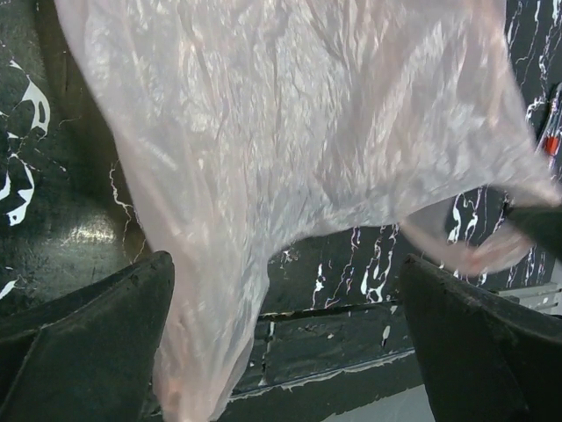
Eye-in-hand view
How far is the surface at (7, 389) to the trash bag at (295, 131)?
0.212 metres.
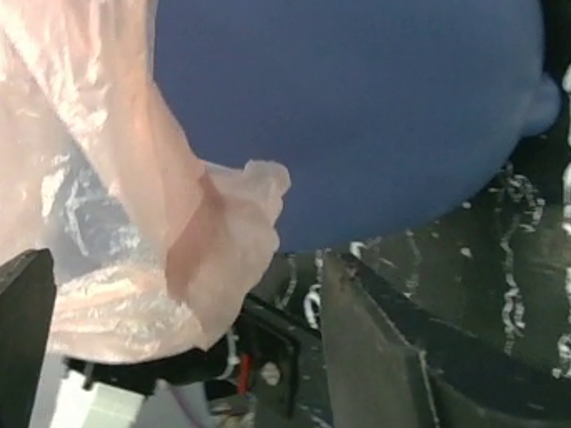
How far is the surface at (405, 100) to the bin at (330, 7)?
0.059 metres.
